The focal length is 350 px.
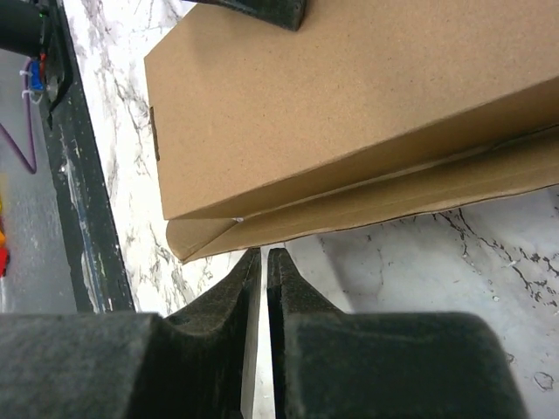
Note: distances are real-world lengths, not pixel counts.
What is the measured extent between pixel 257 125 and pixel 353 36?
0.05 metres

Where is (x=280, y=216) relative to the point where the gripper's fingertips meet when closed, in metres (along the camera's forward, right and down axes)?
(0.018, 0.007, -0.015)

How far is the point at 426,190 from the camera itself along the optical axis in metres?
0.12

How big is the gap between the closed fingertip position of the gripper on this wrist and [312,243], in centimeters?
3.8

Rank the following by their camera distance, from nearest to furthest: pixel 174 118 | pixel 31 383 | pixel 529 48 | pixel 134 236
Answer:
pixel 31 383 < pixel 529 48 < pixel 174 118 < pixel 134 236

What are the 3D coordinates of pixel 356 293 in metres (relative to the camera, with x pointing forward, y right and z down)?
(0.162, 0.036, 0.039)

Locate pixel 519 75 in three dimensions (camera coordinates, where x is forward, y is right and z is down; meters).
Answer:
(0.074, 0.052, -0.030)

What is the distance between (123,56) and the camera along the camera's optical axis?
12.31 inches

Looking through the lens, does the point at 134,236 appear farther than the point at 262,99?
Yes

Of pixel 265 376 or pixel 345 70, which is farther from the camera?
pixel 265 376

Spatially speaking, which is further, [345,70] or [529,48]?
[345,70]

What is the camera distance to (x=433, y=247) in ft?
0.46

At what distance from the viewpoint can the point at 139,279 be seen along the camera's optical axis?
299 millimetres

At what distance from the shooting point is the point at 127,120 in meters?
0.31

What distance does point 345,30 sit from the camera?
0.348 ft

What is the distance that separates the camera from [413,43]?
0.300 ft

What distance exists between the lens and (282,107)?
0.12 meters

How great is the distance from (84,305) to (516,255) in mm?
404

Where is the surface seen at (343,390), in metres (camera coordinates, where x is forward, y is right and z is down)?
(0.030, 0.005, 0.016)

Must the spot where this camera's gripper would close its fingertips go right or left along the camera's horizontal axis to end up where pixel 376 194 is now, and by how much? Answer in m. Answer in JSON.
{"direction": "right", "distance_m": 0.045}

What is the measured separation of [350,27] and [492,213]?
0.273ft

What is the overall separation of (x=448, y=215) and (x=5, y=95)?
745mm

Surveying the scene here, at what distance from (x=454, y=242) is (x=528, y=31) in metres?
0.08

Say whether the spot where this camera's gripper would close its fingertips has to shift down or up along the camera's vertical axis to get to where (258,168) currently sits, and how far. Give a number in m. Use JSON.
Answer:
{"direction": "up", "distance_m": 0.034}

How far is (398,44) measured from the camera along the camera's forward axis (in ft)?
0.31

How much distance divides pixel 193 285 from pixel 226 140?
14.0 centimetres

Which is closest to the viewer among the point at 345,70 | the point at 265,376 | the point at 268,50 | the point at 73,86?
the point at 345,70
